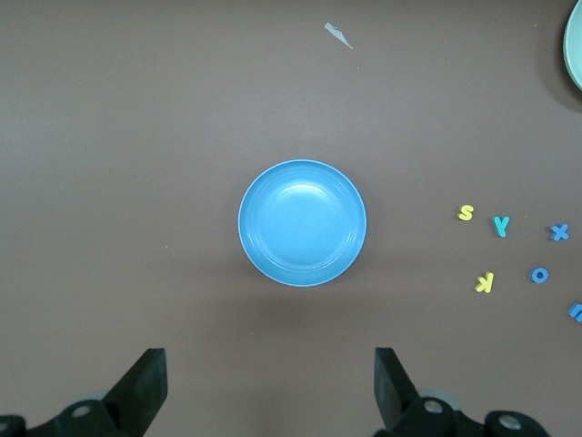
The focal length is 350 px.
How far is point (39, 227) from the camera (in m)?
0.583
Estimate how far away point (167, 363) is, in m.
0.603
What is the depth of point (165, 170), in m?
0.567
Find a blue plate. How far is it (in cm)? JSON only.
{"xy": [303, 224], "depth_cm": 56.4}
